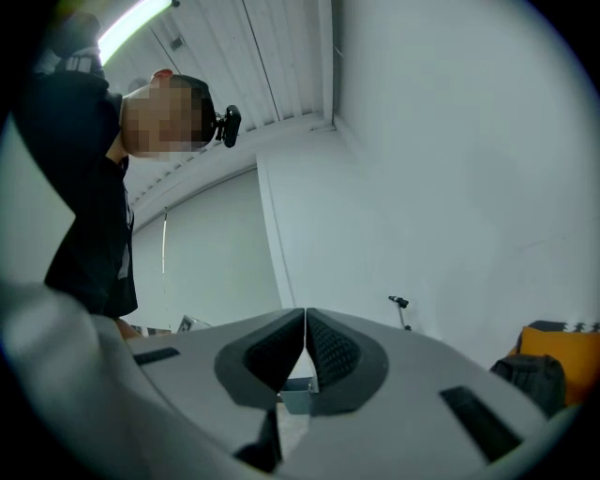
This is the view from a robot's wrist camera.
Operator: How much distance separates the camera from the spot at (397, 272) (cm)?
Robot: 99.3 centimetres.
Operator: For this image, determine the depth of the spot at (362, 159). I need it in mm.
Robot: 1178 millimetres.
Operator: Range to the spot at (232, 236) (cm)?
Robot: 145.1 centimetres.
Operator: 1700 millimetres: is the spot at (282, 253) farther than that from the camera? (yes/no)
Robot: No.
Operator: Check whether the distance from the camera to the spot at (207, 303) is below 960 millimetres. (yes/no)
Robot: No.
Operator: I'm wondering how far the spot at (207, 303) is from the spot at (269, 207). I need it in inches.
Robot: 49.0 inches.
